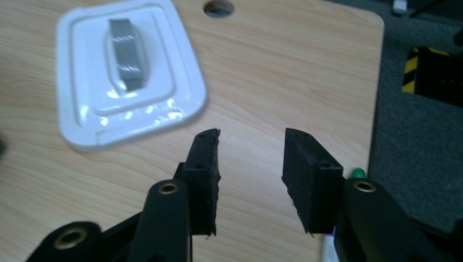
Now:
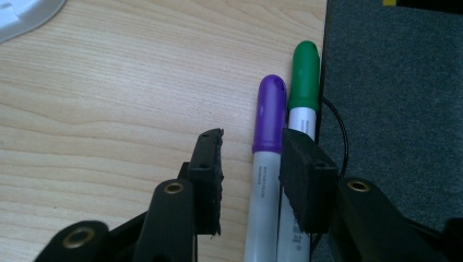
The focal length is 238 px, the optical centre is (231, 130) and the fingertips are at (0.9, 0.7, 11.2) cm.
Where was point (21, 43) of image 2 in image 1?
[178, 133]
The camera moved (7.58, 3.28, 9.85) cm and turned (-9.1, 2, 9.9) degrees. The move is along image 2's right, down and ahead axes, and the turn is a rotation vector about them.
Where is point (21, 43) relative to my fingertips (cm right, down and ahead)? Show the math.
Match in image 1: (178, 133)
Lens distortion: small
Corrected for the turn = (178, 133) rotated by (9.1, -2, -9.9) degrees = (167, 105)
Parallax in x = 167 - 21 = 146 px
Pixels from centre = 167 - 231 = -64 px
Depth = (focal length * move right - pixels from centre * move ahead) / parallax = (238 * 7.58 - (-64) * 9.85) / 146 = (1804.04 - (-630.4)) / 146 = 2434.44 / 146 = 16.7 cm
Right of the camera ~ -14.9 cm
Down from the camera ~ -6.2 cm
From the fingertips = (right, down, depth) - fingertips = (-14.9, -6.2, 16.7) - (0.9, 0.7, 11.2) = (-15.8, -6.9, 5.5) cm
Between the fingers? no
